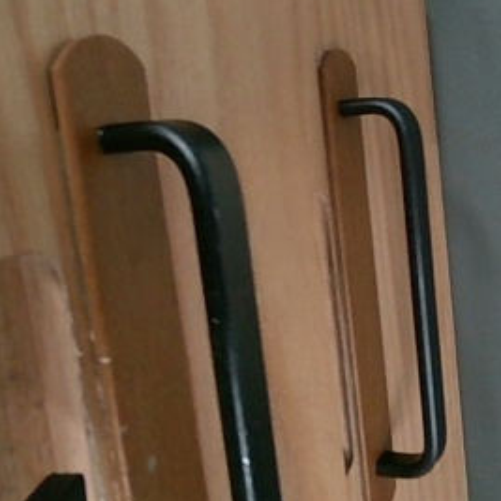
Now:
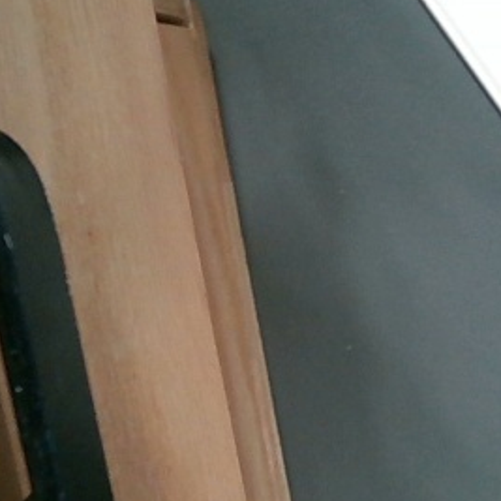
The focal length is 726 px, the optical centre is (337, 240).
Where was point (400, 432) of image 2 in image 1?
out of view
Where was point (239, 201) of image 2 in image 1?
[441, 163]
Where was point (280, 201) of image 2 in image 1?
[485, 165]
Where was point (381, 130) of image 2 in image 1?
out of view
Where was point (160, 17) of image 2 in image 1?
out of view
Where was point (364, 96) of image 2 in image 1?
out of view
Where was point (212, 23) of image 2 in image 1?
out of view
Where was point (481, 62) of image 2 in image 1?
out of view
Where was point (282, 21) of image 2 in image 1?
out of view
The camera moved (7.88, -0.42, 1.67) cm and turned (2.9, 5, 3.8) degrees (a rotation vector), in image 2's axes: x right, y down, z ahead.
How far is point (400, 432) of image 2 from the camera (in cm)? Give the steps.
Same point in image 1: out of view, so can't triangulate
Depth ≈ 40.9 cm
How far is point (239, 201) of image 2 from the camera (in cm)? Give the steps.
Same point in image 1: (441, 163)
Lens distortion: small
With the camera's turn undone = (441, 163) rotated by (-2.9, -5, -3.8) degrees = (373, 196)
Disparity in x = 373 - 239 = 134 px
Pixels from centre = 373 - 337 = 36 px
Depth = (focal length × move right - pixels from centre × move ahead) / disparity = (726 × 7.88 - 36 × 1.67) / 134 = (5720.88 - 60.12) / 134 = 5660.76 / 134 = 42.2 cm
